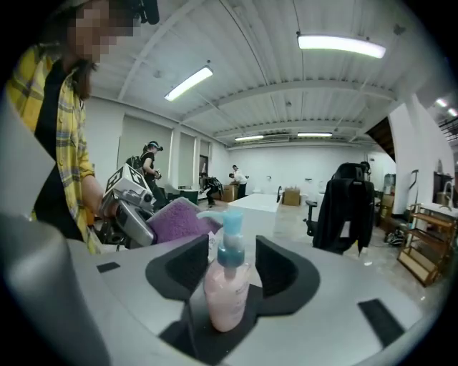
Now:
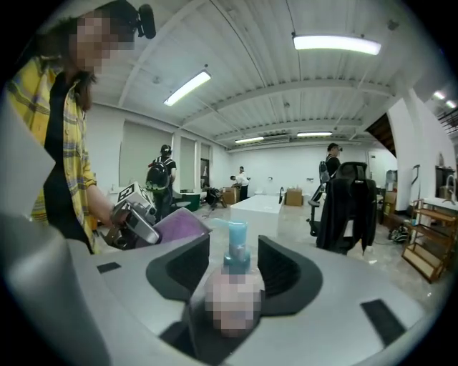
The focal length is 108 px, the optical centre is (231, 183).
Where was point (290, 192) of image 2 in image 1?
[288, 192]
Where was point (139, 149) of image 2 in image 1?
[138, 144]
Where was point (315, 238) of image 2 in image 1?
[311, 238]
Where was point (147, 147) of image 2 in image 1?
[145, 142]
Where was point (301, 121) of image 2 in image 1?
[302, 121]
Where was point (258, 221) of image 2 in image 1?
[256, 219]
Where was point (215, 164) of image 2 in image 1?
[214, 161]
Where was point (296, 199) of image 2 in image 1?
[294, 198]
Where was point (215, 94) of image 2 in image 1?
[217, 90]
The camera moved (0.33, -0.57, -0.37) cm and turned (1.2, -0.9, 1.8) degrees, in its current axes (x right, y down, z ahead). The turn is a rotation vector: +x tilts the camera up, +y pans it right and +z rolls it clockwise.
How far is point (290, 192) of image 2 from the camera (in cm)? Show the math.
Same point in image 1: (288, 192)
Lens distortion: too large to triangulate
Depth ≈ 377.9 cm
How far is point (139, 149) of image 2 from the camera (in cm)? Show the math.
Same point in image 1: (138, 144)
Lens distortion: too large to triangulate
Depth ≈ 243.7 cm
